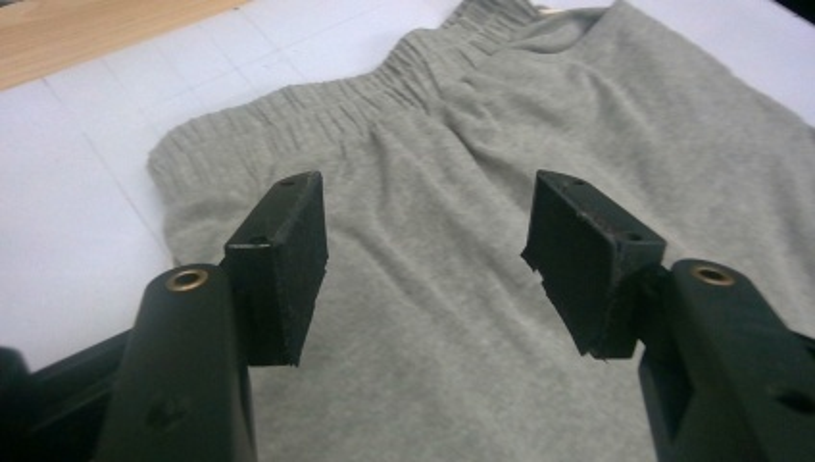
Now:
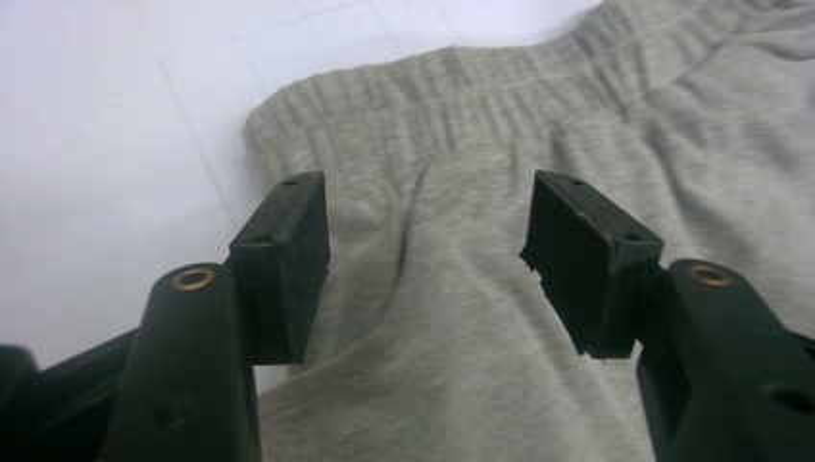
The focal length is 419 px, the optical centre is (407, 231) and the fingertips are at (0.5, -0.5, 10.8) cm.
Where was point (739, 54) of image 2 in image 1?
[505, 55]
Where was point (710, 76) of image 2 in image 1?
[485, 72]
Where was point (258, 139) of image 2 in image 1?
[156, 167]
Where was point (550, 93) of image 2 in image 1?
[369, 103]
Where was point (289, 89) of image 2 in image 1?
[173, 131]
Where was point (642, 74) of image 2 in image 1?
[433, 79]
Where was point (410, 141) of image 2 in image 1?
[268, 151]
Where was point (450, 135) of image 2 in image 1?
[296, 142]
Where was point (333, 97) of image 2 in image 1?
[205, 130]
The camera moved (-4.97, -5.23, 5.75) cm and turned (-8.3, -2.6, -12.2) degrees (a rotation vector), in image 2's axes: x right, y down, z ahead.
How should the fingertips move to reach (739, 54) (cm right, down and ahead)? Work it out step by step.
Same point in image 1: (505, 55)
Lens distortion: small
Without the rotation = (505, 55) rotated by (8.3, 2.6, 12.2) degrees = (578, 6)
Shift in x = 578 - 739 = -161 px
Pixels from centre = 578 - 407 = 171 px
Depth = (focal length * move right - pixels from centre * move ahead) / shift = (419 * (-4.97) - 171 * 5.75) / (-161) = (-2082.43 - 983.25) / (-161) = -3065.68 / (-161) = 19.0 cm
Right of the camera: about 15.2 cm
Down from the camera: about -8.1 cm
Offset = (right, down, depth) - fingertips = (15.2, -8.1, 19.0) - (0.5, -0.5, 10.8) = (14.7, -7.6, 8.2) cm
Is that point where the fingertips would close? no
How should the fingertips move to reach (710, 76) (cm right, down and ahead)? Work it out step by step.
Same point in image 1: (485, 72)
Lens distortion: small
Without the rotation = (485, 72) rotated by (8.3, 2.6, 12.2) degrees = (552, 21)
Shift in x = 552 - 710 = -158 px
Pixels from centre = 552 - 407 = 145 px
Depth = (focal length * move right - pixels from centre * move ahead) / shift = (419 * (-4.97) - 145 * 5.75) / (-158) = (-2082.43 - 833.75) / (-158) = -2916.18 / (-158) = 18.5 cm
Right of the camera = (x - centre x) * depth / focal length = (710 - 407) * 18.5 / 419 = 13.4 cm
Down from the camera = (y - centre y) * depth / focal length = (76 - 231) * 18.5 / 419 = -6.8 cm
Offset = (right, down, depth) - fingertips = (13.4, -6.8, 18.5) - (0.5, -0.5, 10.8) = (12.9, -6.3, 7.7) cm
Is that point where the fingertips would close? no
